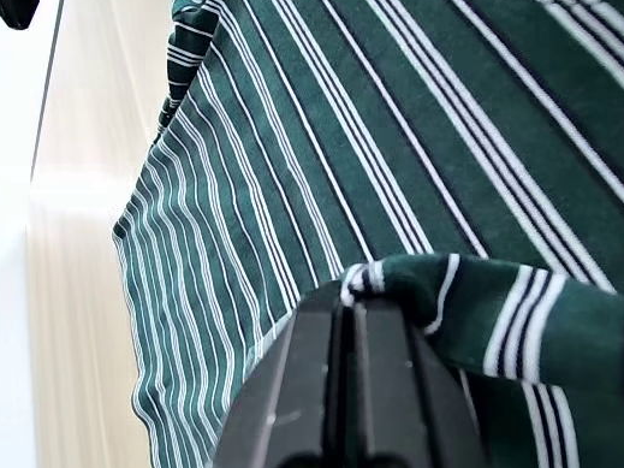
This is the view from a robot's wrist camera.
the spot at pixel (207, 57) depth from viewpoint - 10 inches
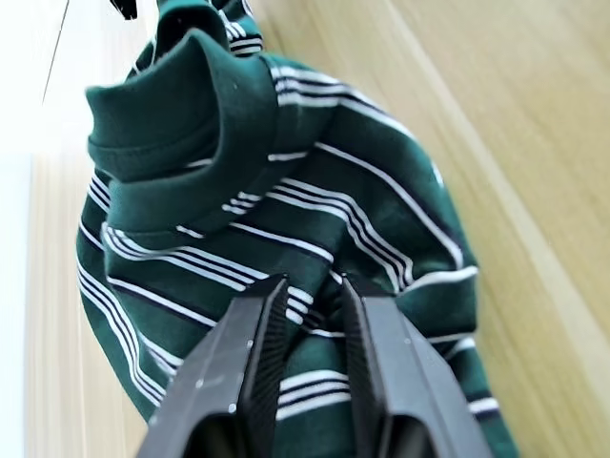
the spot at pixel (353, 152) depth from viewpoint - 4 inches
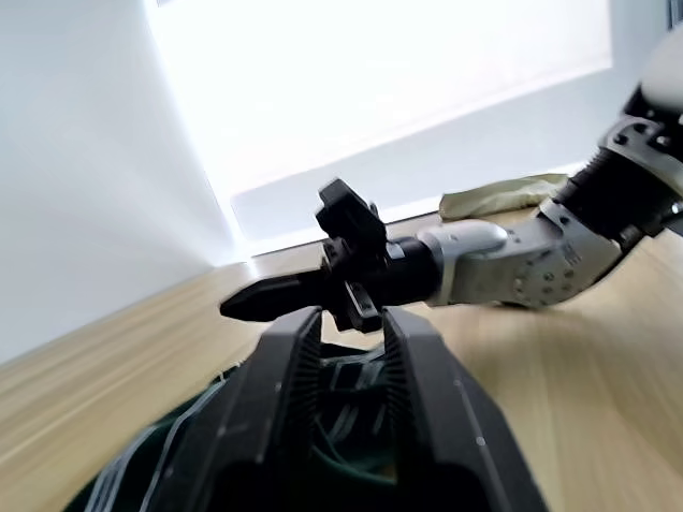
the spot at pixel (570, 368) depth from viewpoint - 7 inches
